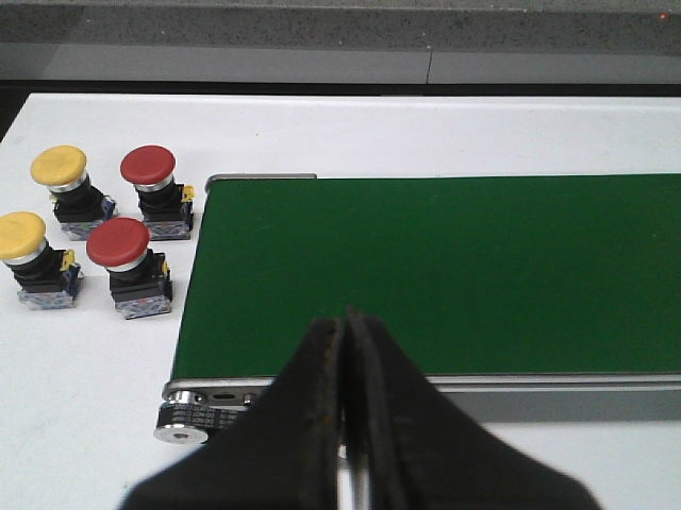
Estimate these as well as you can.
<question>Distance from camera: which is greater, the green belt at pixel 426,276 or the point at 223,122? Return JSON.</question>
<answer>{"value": "point at 223,122"}</answer>
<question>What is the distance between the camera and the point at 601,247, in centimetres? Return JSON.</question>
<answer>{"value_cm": 33.7}</answer>
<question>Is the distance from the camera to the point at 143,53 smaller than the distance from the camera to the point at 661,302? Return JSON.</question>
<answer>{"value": false}</answer>
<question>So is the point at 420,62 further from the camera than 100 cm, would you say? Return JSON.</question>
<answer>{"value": false}</answer>
